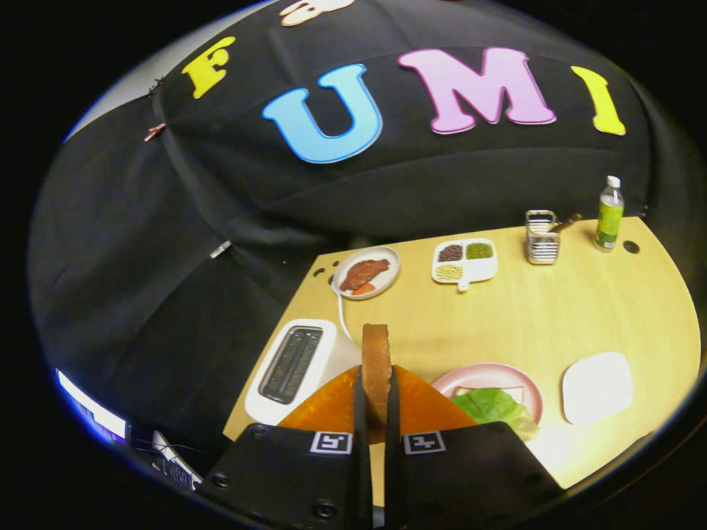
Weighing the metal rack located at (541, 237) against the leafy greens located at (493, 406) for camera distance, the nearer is the leafy greens.
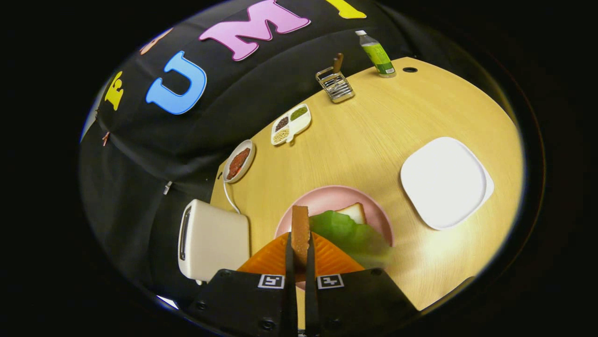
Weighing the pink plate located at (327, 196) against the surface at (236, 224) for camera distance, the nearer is the pink plate located at (327, 196).
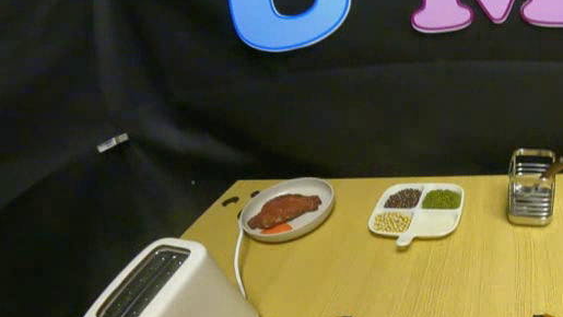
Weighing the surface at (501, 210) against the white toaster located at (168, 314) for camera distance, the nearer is the white toaster located at (168, 314).
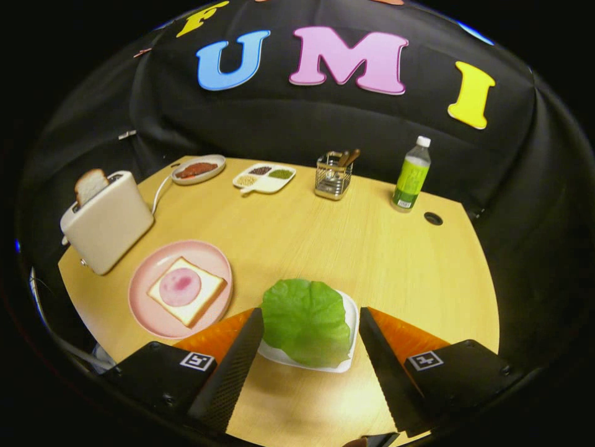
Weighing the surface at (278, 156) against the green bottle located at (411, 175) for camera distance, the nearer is the green bottle located at (411, 175).
